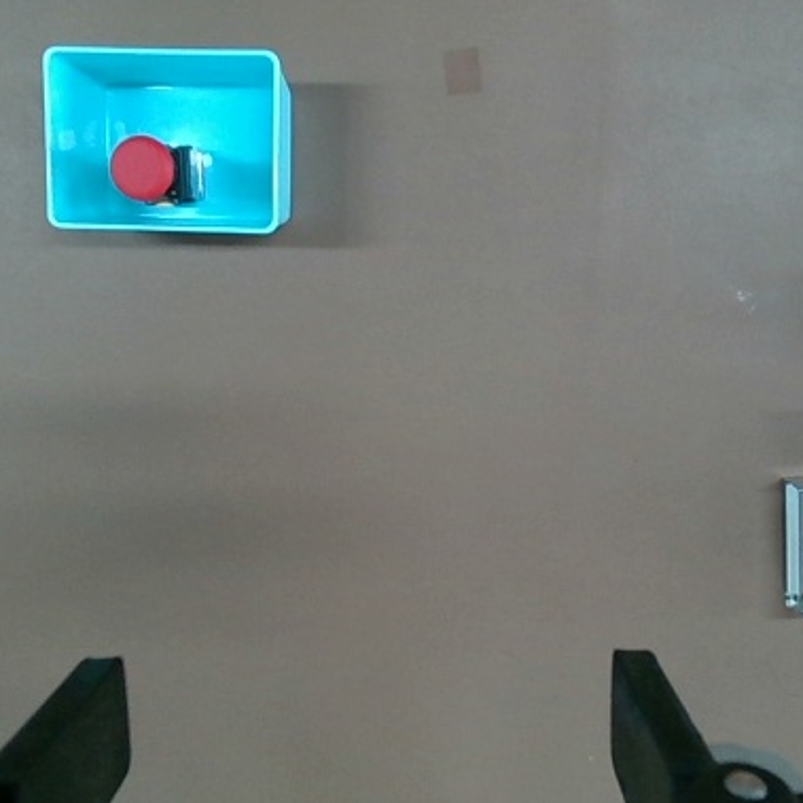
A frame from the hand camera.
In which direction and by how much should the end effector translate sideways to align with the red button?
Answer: left 0.158 metres
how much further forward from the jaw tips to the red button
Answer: approx. 0.340 metres
